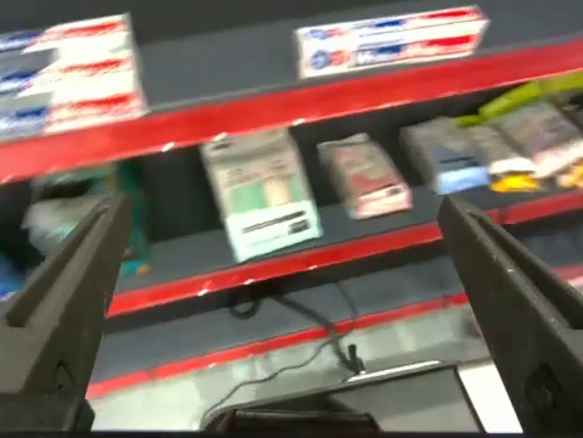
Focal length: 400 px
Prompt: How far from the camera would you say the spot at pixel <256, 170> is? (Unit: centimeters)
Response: 76.8 cm

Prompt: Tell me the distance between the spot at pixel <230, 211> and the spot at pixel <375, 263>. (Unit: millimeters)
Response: 618 mm

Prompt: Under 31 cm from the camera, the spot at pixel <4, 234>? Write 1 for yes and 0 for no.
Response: 0

